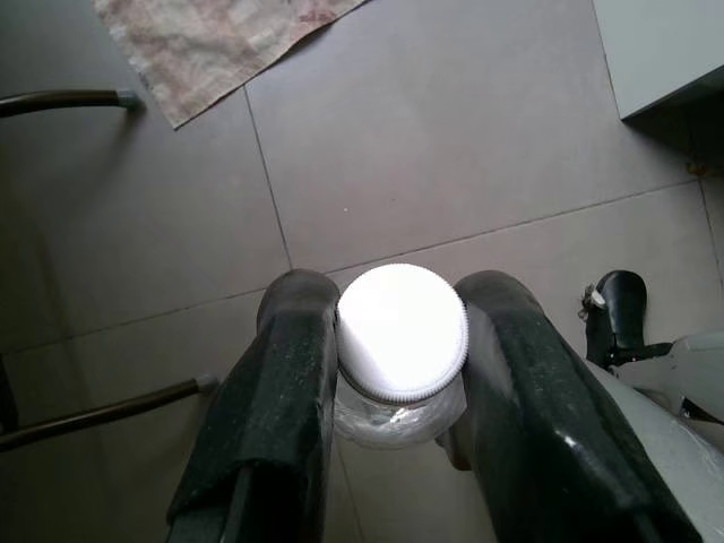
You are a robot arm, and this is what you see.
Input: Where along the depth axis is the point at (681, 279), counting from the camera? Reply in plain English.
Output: Around 25.0 inches.
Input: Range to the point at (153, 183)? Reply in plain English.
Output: Depth: 26.2 inches.
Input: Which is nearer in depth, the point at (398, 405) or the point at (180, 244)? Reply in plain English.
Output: The point at (398, 405) is nearer.
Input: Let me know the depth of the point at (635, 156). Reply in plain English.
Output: Around 24.7 inches.
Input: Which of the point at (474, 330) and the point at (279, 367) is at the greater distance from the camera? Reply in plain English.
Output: The point at (474, 330), by depth.
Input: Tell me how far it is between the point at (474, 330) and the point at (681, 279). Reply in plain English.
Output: They're about 27.2 inches apart.
